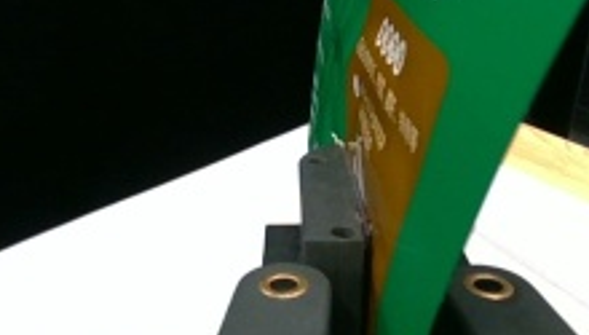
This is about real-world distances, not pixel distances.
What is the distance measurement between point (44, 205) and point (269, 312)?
1084 mm

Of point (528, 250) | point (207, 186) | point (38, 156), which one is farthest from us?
point (38, 156)

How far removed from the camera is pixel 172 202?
1.480ft

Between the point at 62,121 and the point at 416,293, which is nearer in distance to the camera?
the point at 416,293

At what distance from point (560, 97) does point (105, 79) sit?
1000mm

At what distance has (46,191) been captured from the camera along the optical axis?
1.048m

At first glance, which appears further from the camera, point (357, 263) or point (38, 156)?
point (38, 156)

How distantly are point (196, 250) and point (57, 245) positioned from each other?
10.6cm

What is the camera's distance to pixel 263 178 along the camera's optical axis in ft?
1.525

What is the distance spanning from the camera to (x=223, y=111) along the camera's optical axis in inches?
46.05

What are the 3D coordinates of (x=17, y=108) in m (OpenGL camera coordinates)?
(-0.462, 0.098, -0.974)

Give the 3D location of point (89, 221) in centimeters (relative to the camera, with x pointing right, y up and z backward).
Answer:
(-15.6, -4.1, -44.3)

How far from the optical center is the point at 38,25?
37.17 inches

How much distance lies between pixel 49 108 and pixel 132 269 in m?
0.705

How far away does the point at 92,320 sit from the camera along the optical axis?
0.352 metres

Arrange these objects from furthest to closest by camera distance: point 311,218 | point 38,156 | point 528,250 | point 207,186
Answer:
1. point 38,156
2. point 207,186
3. point 528,250
4. point 311,218

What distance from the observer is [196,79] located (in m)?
1.115

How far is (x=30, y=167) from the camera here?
3.340 ft

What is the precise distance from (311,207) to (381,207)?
0.013 meters

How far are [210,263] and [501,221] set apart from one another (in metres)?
0.193

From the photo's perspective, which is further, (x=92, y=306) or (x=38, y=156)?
(x=38, y=156)

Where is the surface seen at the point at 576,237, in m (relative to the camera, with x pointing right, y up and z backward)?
(0.172, -0.043, -0.352)

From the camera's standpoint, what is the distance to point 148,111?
109.1 cm
